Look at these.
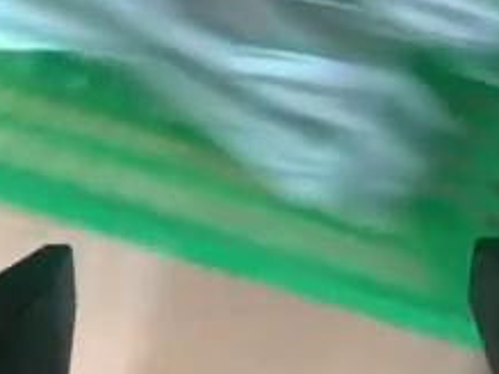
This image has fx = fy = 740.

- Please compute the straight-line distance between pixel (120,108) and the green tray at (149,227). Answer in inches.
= 2.2
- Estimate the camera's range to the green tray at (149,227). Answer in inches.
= 5.2
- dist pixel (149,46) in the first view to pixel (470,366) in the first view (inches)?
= 4.9
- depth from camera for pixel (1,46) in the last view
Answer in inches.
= 5.2
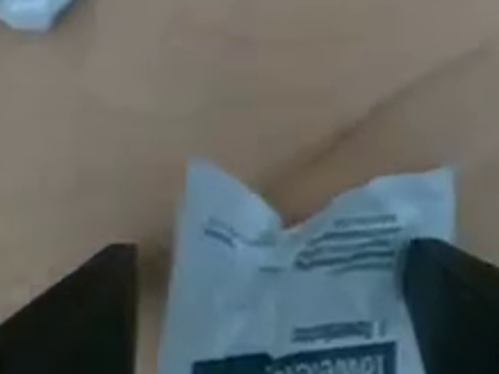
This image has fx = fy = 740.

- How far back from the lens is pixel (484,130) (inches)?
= 4.2
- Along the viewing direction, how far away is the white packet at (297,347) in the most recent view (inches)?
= 4.1
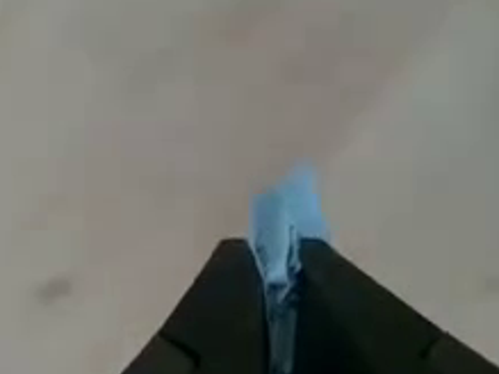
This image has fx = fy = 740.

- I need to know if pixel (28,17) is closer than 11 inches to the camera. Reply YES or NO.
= YES
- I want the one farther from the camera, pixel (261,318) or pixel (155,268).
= pixel (155,268)
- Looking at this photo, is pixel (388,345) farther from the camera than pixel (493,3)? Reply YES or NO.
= NO
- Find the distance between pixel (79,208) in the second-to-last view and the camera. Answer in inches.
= 4.3
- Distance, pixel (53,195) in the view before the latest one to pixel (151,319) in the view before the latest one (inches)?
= 0.9
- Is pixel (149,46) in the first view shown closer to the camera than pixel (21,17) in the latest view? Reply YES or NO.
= YES
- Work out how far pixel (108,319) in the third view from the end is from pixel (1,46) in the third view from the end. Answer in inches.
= 3.4
